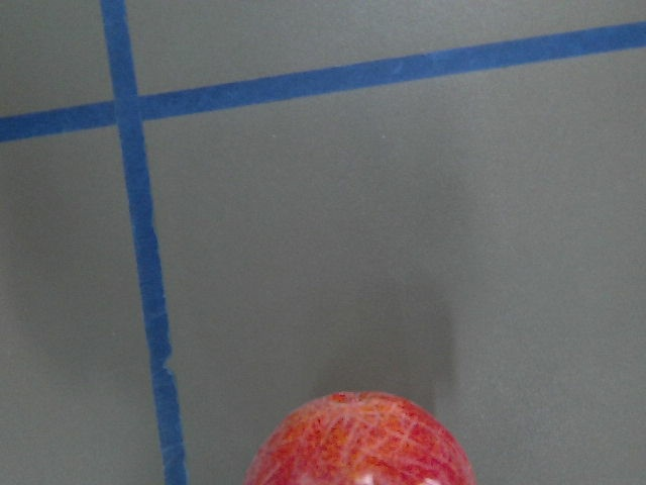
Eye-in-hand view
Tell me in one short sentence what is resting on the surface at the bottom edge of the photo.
A round, red, apple-like fruit is resting on the surface.
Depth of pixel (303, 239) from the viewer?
18.7 cm
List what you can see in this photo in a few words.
Red apple-like fruit, blue tape strips, grey surface
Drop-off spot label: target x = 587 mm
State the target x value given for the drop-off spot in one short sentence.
The target x value for the drop-off spot is 587 mm.
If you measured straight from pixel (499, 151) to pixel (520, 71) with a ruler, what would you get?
3.3 cm
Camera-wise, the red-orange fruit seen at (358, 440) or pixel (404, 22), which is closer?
The red-orange fruit seen at (358, 440)
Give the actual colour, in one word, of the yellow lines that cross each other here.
Blue
